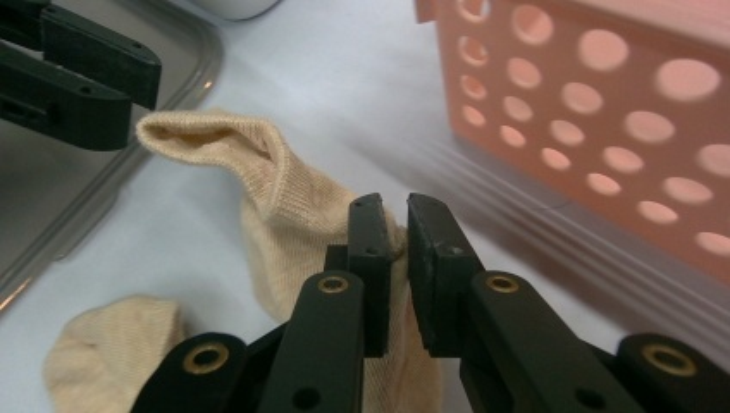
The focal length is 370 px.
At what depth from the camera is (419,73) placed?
0.169 metres

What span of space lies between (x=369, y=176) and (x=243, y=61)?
0.103 metres

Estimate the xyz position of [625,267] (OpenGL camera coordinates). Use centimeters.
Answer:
(8.5, -2.0, -12.1)

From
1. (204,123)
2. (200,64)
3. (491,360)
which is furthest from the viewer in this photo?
(200,64)

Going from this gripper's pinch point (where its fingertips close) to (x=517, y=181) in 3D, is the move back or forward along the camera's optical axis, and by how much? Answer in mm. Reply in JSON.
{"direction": "forward", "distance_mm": 27}

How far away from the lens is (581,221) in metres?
0.129

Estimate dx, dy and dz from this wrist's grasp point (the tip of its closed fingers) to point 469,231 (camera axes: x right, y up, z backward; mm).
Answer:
(30, -1, -25)

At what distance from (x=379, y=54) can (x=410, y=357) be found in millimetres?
139

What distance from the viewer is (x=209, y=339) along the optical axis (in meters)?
0.060

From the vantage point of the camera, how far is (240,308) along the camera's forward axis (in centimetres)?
14.7

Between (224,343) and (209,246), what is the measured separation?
111 mm

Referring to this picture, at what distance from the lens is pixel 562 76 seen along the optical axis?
0.283ft

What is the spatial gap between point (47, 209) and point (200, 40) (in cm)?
12.0

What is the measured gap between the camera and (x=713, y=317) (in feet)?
0.362

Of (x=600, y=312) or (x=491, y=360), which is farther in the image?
(x=600, y=312)

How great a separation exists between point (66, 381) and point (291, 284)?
0.361 feet

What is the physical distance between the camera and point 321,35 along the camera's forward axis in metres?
0.193

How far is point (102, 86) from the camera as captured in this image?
0.120 m

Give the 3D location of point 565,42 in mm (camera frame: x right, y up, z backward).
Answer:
(42, 35, -78)

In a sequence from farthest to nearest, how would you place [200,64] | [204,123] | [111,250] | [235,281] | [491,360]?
[200,64] > [111,250] > [235,281] > [204,123] > [491,360]

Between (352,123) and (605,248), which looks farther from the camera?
(352,123)

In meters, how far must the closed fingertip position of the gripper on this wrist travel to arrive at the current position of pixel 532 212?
0.057

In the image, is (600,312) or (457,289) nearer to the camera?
(457,289)

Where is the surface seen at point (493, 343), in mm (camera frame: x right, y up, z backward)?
(21, -22, -61)

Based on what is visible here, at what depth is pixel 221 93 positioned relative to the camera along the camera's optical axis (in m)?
0.193

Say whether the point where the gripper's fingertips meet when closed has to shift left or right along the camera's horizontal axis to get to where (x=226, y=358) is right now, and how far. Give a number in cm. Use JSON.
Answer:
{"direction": "left", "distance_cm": 3.0}

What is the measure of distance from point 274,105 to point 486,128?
0.103 metres
